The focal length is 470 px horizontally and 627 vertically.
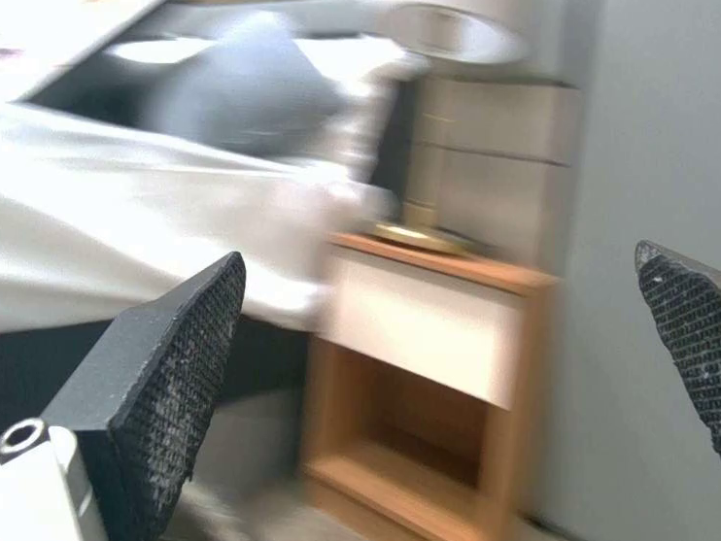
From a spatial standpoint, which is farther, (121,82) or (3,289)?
(121,82)

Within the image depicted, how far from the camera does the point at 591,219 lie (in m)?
0.947

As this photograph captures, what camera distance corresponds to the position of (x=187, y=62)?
935 millimetres

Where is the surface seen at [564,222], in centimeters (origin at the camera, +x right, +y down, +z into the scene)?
(43.8, -7.6, 98.2)

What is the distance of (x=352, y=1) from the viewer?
4.237 ft

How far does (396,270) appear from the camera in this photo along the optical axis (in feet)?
2.831

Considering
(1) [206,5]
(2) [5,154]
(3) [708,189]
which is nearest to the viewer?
(2) [5,154]

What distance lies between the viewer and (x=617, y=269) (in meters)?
0.919

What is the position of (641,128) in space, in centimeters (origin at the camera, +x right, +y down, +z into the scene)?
(55.6, -21.0, 88.2)

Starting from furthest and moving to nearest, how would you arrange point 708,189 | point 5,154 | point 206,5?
point 206,5, point 708,189, point 5,154

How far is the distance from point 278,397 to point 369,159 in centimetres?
45.2

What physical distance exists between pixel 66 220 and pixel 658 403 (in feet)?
3.362

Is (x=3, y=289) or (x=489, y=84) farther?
(x=489, y=84)

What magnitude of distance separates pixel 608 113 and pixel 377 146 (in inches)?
20.15

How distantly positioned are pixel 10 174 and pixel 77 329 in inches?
6.90

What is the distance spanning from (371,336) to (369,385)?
265mm

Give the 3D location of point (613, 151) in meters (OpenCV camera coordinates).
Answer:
(0.514, -0.182, 0.914)

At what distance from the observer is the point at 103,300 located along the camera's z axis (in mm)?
682

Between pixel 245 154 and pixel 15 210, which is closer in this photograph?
pixel 15 210

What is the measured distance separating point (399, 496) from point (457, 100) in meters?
0.673

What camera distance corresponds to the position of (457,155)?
1.105m

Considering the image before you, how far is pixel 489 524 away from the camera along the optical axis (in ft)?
2.877

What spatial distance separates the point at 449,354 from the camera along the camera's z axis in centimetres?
82.5
